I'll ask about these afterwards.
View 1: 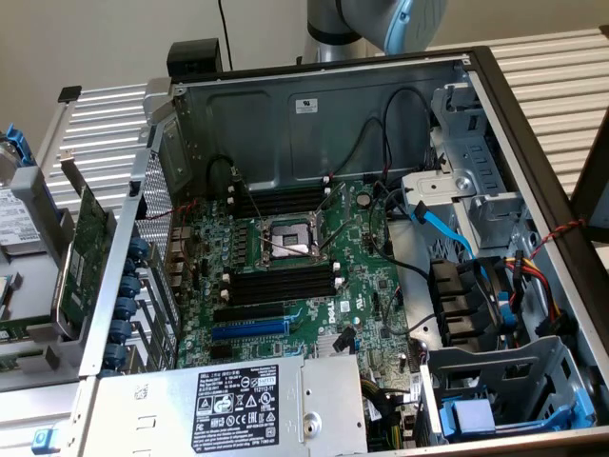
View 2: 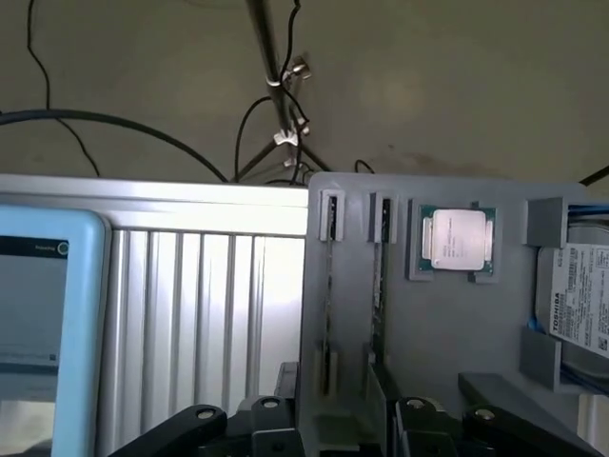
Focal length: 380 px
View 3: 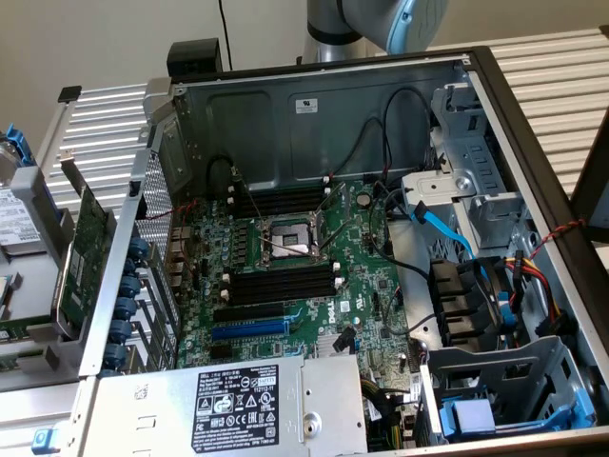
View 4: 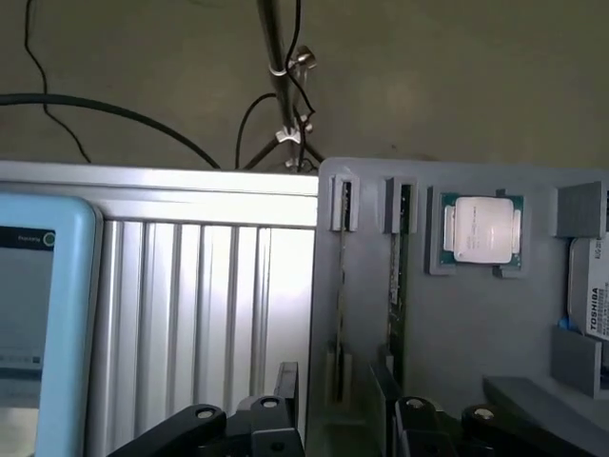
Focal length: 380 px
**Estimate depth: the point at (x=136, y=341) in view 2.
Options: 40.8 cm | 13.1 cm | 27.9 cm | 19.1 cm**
27.9 cm

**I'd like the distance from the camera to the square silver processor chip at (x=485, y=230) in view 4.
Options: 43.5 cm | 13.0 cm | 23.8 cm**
23.8 cm

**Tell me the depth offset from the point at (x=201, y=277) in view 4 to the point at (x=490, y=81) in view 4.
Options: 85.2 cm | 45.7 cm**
85.2 cm

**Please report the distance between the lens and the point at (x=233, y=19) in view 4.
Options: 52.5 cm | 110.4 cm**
110.4 cm

